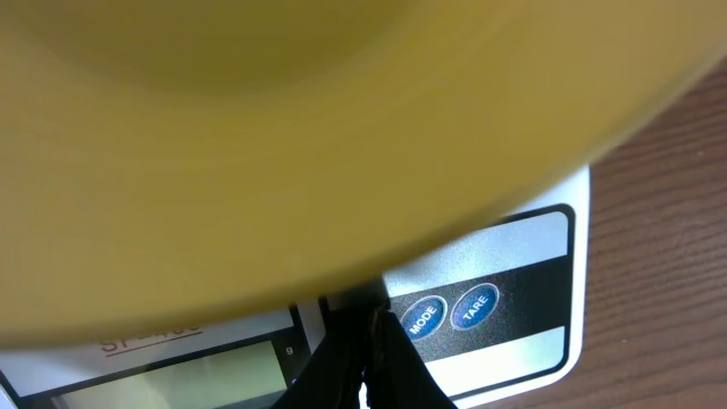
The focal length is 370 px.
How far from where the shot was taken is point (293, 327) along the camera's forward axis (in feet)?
0.30

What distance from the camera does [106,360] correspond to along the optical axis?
0.09m

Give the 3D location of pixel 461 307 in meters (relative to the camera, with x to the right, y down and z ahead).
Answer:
(0.025, 0.027, 0.098)

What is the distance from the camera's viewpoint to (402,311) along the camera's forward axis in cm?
9.5

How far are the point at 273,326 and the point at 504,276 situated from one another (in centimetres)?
6.1

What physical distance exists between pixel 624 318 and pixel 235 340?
131 mm

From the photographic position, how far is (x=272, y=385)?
96mm

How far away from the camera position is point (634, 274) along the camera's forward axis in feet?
0.42

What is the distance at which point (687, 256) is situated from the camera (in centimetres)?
12.9

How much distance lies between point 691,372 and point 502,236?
0.384 ft

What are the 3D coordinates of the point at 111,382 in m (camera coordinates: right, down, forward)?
(-0.061, 0.043, 0.088)

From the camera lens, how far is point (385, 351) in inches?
2.85

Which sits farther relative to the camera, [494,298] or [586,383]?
[586,383]

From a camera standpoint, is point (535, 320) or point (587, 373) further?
point (587, 373)

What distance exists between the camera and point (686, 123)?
4.64 inches

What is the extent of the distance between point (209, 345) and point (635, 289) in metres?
0.14

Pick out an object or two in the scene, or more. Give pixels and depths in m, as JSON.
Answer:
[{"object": "display", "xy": [170, 375], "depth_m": 0.090}]
